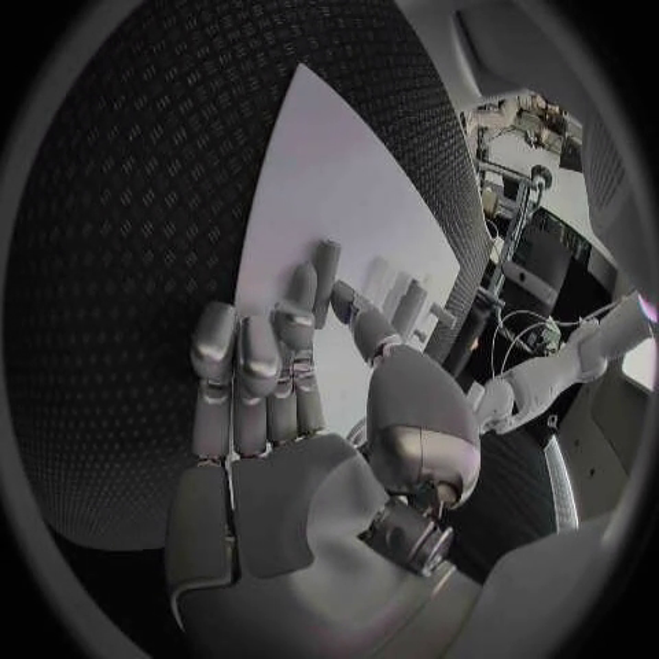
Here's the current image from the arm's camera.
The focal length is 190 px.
Prompt: Say which is nearer to the lens: the spot at [280, 198] or the spot at [350, 210].
A) the spot at [350, 210]
B) the spot at [280, 198]
Response: B

Prompt: Does the spot at [474, 247] lie beyond 31 inches of the camera?
A) Yes
B) No
Response: B

Prompt: Is the distance from the camera to the spot at [409, 305] smaller than the distance from the camera to the spot at [256, 257]?
A) No
B) Yes
Response: A

Prompt: What's the distance to the spot at [201, 264] from the camera position?
A) 6.6 inches
B) 1.6 inches
C) 0.8 inches
D) 3.3 inches
Response: D

Prompt: What's the straight distance from the spot at [409, 305] over to the spot at [256, 257]?
A) 5.7 inches
B) 8.6 inches
Response: A

Prompt: How far into the scene is the spot at [424, 199], counting from the camera?
A) 1.1 inches
B) 6.2 inches
C) 3.5 inches
D) 2.0 inches
Response: B

